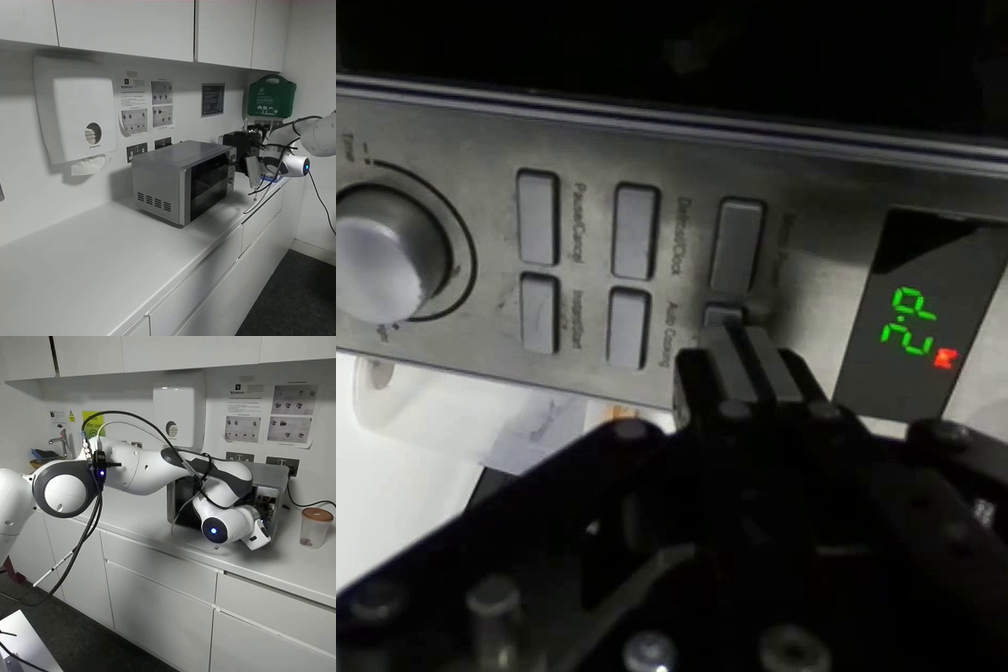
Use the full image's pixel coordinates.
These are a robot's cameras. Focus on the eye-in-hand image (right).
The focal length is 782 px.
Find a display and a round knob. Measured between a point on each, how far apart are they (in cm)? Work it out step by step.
Display: pixel (924, 319), depth ≈ 15.9 cm
Round knob: pixel (379, 254), depth ≈ 17.4 cm
Difference across the image ≈ 11.6 cm
Depth difference = 17.4 − 15.9 = 1.5 cm
Straight-line distance = √(difference across the image² + depth difference²) = √(11.6² + 1.5²) = 11.7 cm
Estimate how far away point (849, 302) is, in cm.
16.2
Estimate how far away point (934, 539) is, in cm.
8.9
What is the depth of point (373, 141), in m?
0.17
